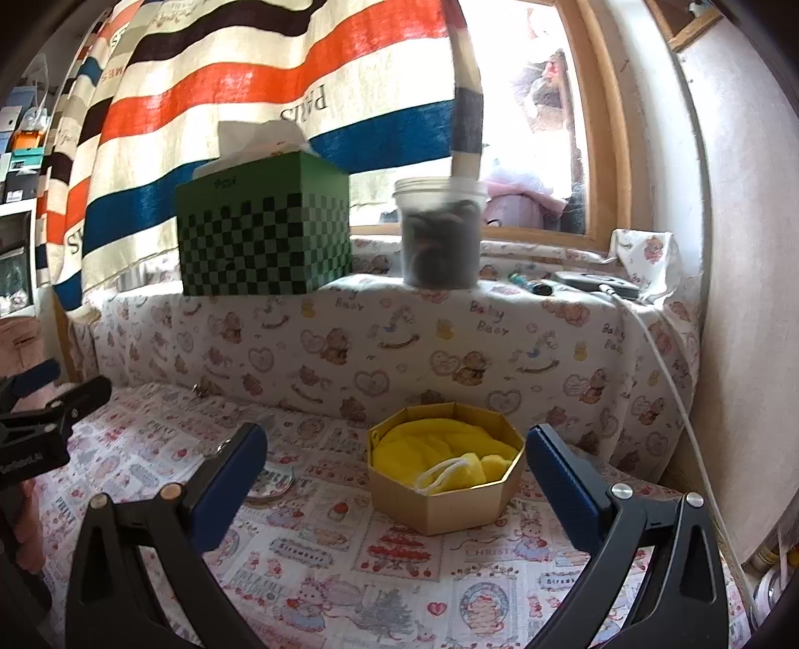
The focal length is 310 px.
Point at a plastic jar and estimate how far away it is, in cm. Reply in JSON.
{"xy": [439, 210], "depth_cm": 25.7}
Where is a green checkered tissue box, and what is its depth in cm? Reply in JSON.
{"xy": [264, 226], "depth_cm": 24.8}
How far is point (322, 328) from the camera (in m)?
0.294
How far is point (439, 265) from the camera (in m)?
0.275
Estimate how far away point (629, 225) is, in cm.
29.9
